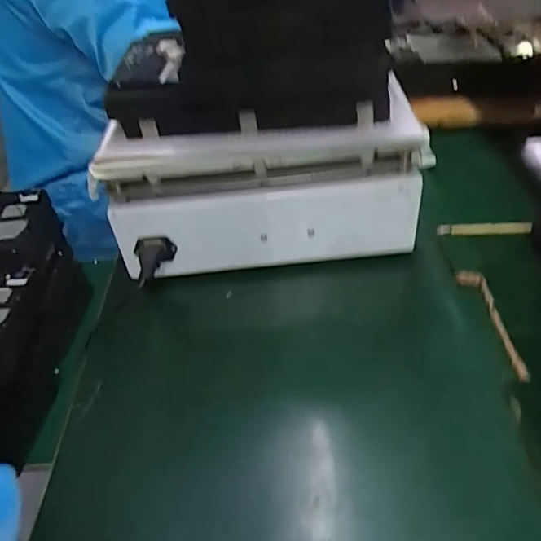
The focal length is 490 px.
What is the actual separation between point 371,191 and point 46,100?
0.680m

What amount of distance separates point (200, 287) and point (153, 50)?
24.6cm

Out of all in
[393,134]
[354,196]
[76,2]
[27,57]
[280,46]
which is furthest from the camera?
[27,57]

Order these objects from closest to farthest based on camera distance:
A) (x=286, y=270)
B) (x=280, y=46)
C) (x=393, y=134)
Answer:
(x=280, y=46) → (x=393, y=134) → (x=286, y=270)

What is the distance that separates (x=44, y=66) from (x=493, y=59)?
745mm

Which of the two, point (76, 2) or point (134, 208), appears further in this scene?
point (76, 2)

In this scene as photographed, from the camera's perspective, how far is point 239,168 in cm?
44.5

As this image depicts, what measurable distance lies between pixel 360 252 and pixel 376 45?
0.211 meters

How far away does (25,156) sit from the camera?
0.941 m

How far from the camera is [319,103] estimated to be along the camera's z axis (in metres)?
0.423

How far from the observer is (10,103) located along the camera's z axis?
2.960 ft

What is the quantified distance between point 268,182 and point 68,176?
63.8 centimetres

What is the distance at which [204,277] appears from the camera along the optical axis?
20.68 inches

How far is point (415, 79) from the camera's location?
795 millimetres

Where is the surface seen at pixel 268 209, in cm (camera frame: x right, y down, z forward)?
(-0.2, -5.9, 47.7)

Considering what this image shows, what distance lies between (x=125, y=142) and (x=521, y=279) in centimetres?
39.0

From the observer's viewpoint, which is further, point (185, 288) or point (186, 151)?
point (185, 288)

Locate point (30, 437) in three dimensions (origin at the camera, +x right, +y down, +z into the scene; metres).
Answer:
(-0.280, 0.194, 0.573)

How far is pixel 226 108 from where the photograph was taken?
0.437 m

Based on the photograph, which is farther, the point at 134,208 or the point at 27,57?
the point at 27,57

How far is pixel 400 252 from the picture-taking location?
0.515m

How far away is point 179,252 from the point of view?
50.3cm

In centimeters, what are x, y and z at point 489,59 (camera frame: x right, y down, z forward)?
(35.5, -34.3, 79.7)
